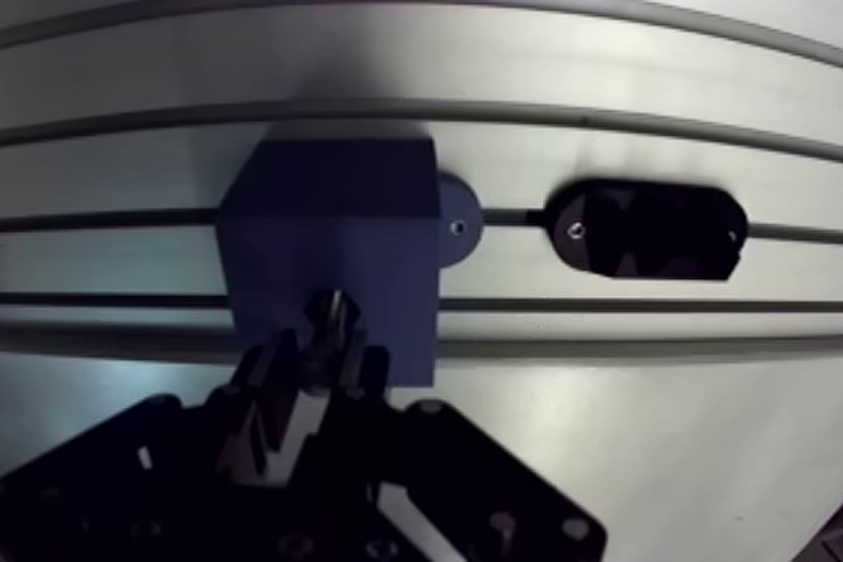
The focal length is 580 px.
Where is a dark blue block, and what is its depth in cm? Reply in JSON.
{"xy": [329, 210], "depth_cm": 18.2}
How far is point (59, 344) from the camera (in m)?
0.291
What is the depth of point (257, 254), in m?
0.186
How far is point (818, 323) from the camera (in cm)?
30.3
